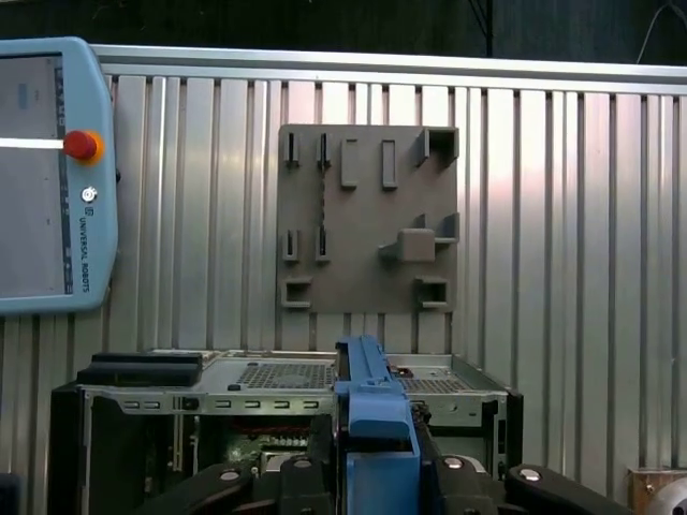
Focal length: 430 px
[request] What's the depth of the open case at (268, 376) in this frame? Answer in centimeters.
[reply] About 37 cm
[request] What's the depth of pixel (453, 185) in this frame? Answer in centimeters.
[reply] About 50 cm
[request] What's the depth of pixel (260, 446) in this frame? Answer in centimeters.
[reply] About 47 cm
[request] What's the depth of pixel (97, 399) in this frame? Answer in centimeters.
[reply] About 33 cm
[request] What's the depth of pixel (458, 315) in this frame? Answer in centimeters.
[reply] About 50 cm
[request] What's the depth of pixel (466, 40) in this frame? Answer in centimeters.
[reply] About 134 cm
